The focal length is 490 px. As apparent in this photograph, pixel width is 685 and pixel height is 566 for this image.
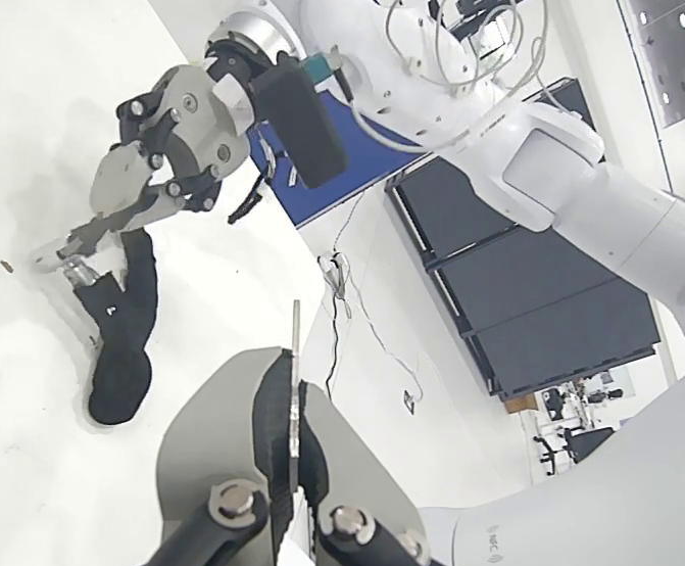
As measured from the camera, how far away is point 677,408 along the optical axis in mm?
395

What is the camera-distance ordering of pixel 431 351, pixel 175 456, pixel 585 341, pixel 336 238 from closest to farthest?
1. pixel 175 456
2. pixel 336 238
3. pixel 431 351
4. pixel 585 341

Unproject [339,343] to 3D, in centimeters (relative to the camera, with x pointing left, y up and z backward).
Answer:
(1.5, -31.9, -260.2)

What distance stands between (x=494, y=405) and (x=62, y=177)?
5.384 m

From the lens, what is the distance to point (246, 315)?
605 mm

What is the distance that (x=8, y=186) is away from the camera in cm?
38.0

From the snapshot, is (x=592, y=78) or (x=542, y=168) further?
(x=592, y=78)

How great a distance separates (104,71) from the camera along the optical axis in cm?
57.5

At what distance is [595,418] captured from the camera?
16.747 ft

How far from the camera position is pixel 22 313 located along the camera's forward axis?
1.098 ft

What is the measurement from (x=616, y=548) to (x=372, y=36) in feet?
1.437

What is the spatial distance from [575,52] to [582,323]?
2755 millimetres

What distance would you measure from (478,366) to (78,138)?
481.8 cm

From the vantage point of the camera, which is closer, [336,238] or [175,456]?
[175,456]

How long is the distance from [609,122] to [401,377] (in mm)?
4063

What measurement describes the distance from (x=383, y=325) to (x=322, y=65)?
3.060 meters

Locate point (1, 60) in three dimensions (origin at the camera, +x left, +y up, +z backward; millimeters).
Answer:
(300, 198, -440)

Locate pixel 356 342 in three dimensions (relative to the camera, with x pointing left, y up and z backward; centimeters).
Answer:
(-8.2, -33.9, -281.1)

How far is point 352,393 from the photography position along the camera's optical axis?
2.486 m

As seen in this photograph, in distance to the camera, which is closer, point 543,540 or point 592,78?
point 543,540

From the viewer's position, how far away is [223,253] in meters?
0.623

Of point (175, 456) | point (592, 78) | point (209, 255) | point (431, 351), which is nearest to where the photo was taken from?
point (175, 456)

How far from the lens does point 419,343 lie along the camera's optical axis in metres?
3.866
